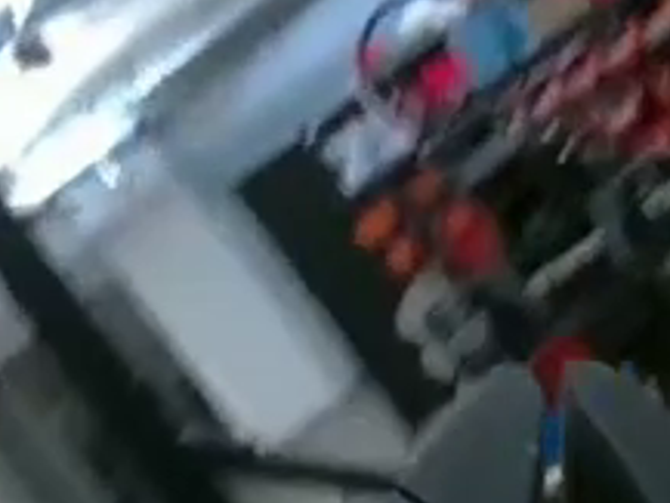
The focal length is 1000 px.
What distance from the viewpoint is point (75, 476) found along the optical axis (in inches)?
185.42

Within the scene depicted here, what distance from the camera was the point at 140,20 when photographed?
4213mm

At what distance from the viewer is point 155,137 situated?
14.144 ft

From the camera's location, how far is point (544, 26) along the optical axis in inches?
95.89

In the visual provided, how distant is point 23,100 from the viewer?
169.83 inches

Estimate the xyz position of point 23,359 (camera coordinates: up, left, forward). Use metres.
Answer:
(-0.479, 1.371, 4.647)

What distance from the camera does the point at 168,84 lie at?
4264 mm

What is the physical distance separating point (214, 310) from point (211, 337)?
12.5cm

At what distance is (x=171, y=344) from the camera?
4.58 metres

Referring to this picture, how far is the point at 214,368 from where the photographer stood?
455.6cm

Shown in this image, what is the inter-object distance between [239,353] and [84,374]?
376.7 centimetres

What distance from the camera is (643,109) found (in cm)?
235.8

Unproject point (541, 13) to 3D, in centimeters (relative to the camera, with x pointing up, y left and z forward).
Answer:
(59.2, -51.7, 244.2)

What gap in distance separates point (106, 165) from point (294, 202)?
803 mm

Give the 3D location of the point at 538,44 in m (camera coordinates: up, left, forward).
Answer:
(0.514, -0.509, 2.442)

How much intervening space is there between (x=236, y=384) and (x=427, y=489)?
14.849 feet
